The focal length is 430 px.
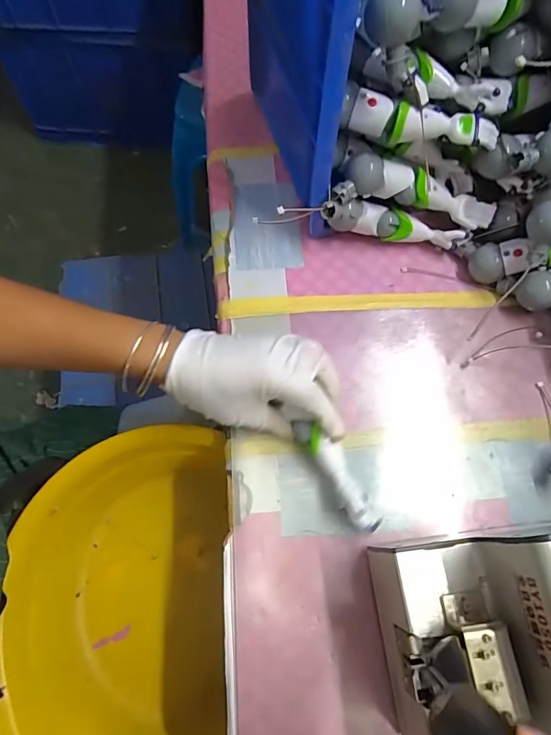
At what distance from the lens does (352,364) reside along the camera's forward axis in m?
0.404

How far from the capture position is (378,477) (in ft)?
1.211

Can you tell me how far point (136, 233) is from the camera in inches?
55.22

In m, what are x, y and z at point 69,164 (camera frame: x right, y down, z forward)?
(-0.742, -0.731, 1.568)

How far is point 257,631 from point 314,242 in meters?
0.357

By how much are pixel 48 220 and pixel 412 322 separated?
1372mm

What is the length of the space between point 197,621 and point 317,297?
35.2 centimetres

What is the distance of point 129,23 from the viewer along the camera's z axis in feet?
3.772

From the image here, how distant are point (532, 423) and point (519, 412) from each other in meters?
0.015

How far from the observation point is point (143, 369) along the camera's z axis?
1.116 ft

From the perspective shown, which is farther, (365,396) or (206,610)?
(206,610)

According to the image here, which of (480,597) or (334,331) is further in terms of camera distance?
(334,331)

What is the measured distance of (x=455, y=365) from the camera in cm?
40.8

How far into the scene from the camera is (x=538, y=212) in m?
0.375

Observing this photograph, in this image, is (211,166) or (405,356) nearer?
(405,356)

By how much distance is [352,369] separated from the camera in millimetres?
401

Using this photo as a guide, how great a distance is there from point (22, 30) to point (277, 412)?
54.38 inches

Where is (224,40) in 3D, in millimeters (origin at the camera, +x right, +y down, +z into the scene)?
(-65, -418, 555)

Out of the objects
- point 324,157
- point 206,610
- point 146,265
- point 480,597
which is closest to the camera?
point 480,597

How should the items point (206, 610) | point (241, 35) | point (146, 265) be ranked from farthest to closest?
1. point (146, 265)
2. point (241, 35)
3. point (206, 610)

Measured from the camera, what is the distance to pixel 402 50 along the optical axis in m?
0.305

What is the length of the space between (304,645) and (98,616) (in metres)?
0.248

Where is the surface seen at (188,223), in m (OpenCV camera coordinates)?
(-0.241, -0.396, 1.199)
